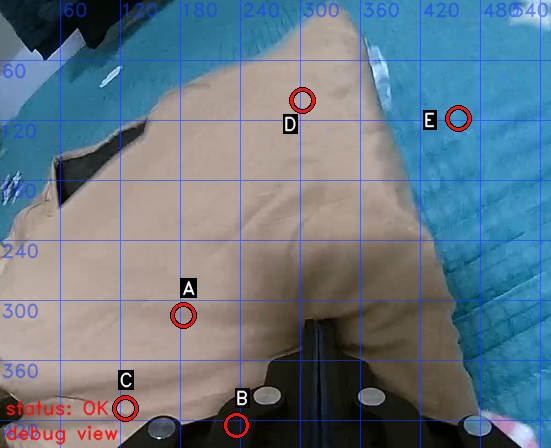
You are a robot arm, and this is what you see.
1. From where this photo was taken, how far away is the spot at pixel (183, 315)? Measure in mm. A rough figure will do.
From the viewpoint of this photo, the spot at pixel (183, 315) is 132 mm away.
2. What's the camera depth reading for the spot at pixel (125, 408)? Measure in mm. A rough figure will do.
The range from the camera to the spot at pixel (125, 408) is 132 mm.
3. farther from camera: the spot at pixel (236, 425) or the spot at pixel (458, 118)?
Between the spot at pixel (236, 425) and the spot at pixel (458, 118), the object deeper in the scene is the spot at pixel (458, 118).
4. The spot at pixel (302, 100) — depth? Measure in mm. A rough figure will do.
Relative to the camera, the spot at pixel (302, 100) sits at a depth of 160 mm.
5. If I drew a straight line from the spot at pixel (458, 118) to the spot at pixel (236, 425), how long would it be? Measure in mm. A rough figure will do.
Straight-line distance, the spot at pixel (458, 118) to the spot at pixel (236, 425): 190 mm.
